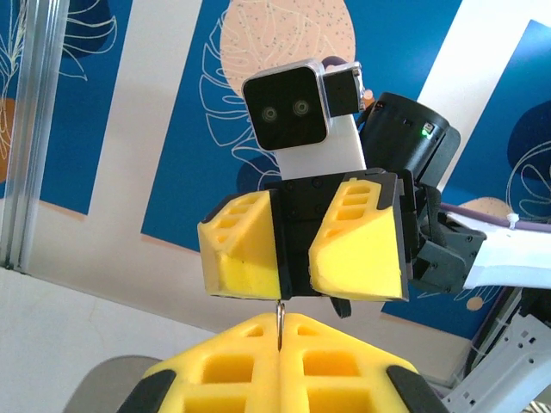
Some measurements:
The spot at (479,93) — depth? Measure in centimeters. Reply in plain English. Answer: The z-distance from the camera to the spot at (479,93) is 61.2 centimeters.
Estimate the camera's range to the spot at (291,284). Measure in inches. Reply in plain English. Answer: Looking through the camera, the spot at (291,284) is about 7.6 inches away.
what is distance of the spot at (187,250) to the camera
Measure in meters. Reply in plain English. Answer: The camera sees the spot at (187,250) at a depth of 0.704 meters.
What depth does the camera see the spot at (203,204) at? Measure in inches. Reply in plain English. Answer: The spot at (203,204) lies at roughly 26.6 inches from the camera.
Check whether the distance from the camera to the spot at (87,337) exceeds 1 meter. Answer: Nope
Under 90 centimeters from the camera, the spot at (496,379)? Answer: Yep
